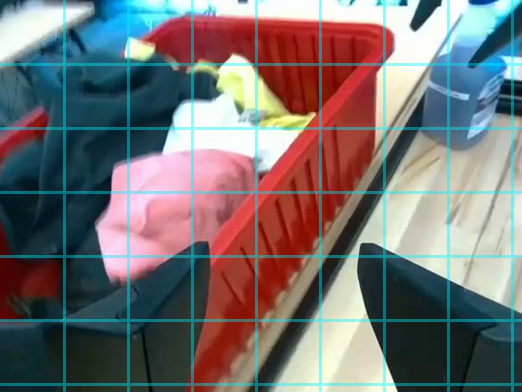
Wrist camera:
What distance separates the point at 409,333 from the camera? It's about 3.1 in away.
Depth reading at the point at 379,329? Estimated at 3.6 in.
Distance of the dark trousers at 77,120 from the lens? Approximately 18.6 in.
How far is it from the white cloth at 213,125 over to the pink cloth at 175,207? It's about 6.7 in.
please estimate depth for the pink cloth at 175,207 About 16.4 in.
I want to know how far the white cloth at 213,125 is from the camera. Close to 21.0 in.
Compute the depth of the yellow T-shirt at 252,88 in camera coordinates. About 23.7 in.
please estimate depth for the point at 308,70 I'd say 22.9 in.
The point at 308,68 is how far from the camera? The point at 308,68 sits about 22.8 in away.
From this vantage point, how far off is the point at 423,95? Around 25.8 in.
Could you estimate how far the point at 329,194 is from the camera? I'd say 18.7 in.
